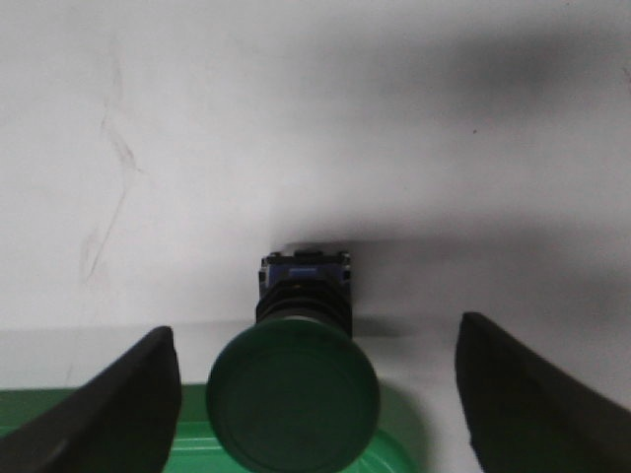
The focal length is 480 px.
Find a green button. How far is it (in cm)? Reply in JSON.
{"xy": [292, 394], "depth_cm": 10.4}
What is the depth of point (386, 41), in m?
0.16
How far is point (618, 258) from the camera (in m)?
0.17
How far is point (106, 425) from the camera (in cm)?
7.8
